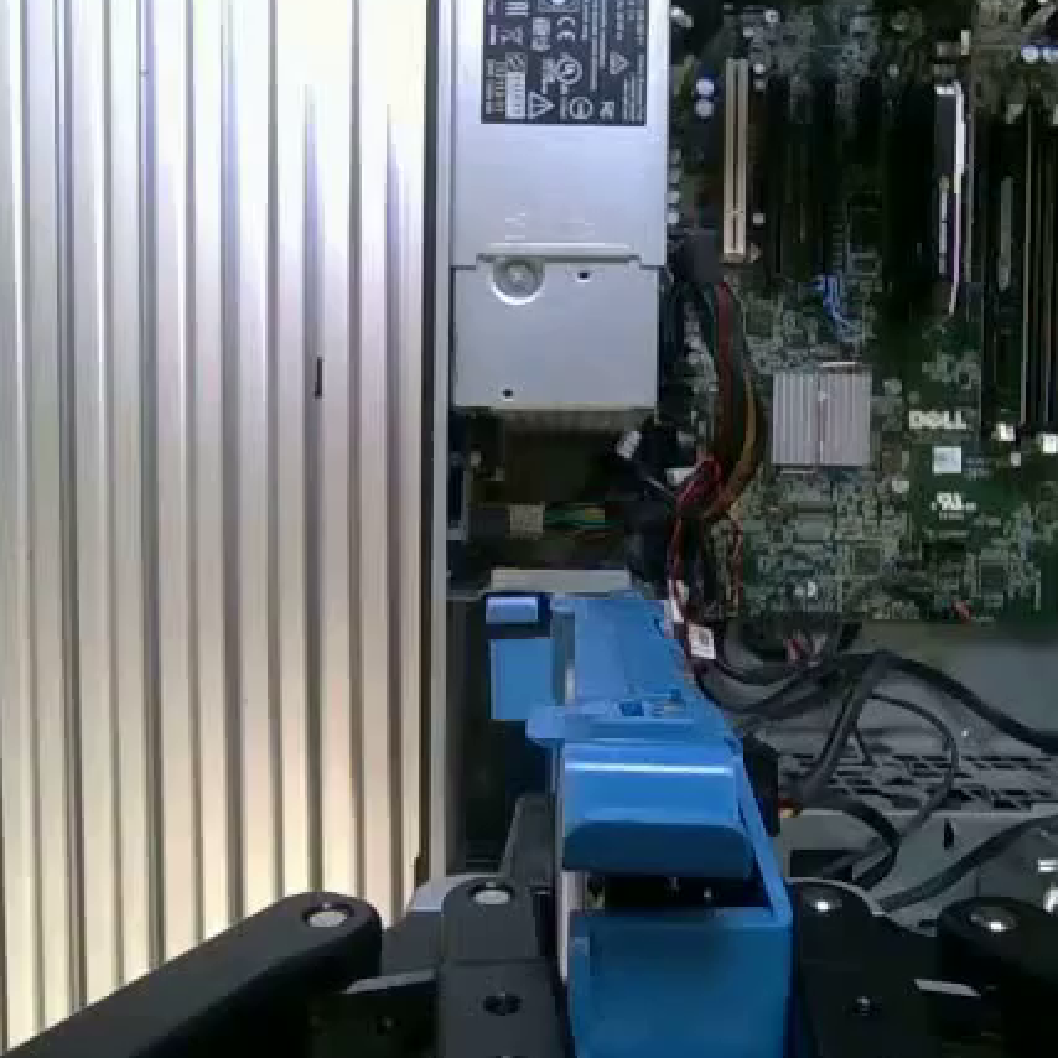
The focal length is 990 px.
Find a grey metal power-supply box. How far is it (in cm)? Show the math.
Position in the image: (563, 6)
Edges: (452, 168), (665, 168)
Apparent span = 665 - 452 = 213 px
Actual span ≈ 6.4 cm
Distance = focal length · actual span / apparent span = 990 · 6.4 / 213 = 29.7 cm
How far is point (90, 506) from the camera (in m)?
0.461
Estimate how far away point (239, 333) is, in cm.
46.1
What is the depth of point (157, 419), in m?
0.460
